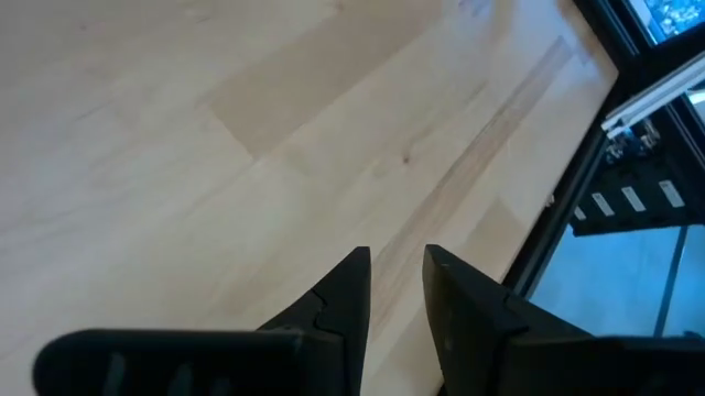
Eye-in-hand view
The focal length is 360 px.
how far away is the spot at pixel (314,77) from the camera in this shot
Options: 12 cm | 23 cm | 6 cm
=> 23 cm
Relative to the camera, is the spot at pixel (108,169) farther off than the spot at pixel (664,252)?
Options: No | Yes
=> No
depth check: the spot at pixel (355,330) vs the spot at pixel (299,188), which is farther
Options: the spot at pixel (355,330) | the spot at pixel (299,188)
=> the spot at pixel (299,188)
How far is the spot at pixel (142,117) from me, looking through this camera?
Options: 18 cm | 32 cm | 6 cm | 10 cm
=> 18 cm
